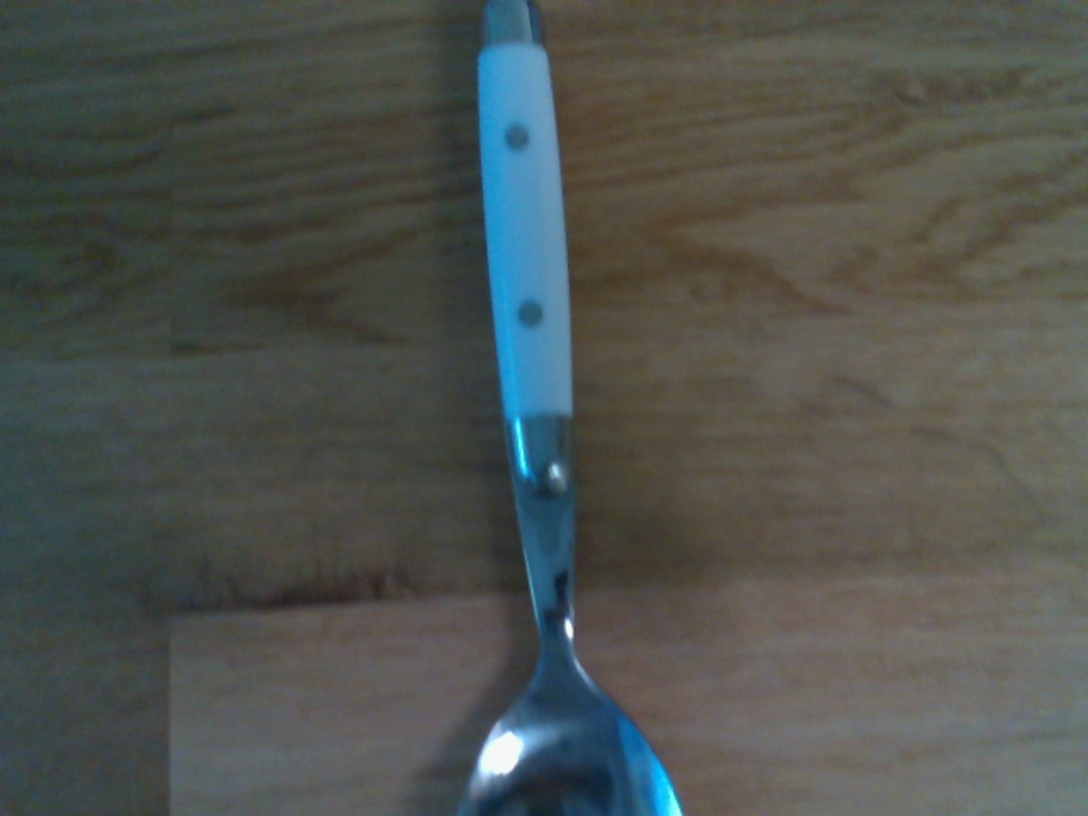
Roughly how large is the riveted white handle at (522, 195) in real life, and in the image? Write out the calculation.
True span ≈ 7.5 cm
Opposite edges: (511, 45), (539, 413)
Span in pixels = √((539 − 511)² + (413 − 45)²) = 369 px
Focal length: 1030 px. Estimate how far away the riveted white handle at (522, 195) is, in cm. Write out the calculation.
Distance from the camera = focal length × true span / span in pixels = 1030 × 7.5 / 369 = 20.9 cm
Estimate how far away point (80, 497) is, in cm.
20.9
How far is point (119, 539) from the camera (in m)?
0.21
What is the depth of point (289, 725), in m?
0.20
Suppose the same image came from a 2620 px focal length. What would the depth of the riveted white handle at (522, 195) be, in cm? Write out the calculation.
Distance from the camera = focal length × true span / span in pixels = 2620 × 7.5 / 369 = 53.3 cm
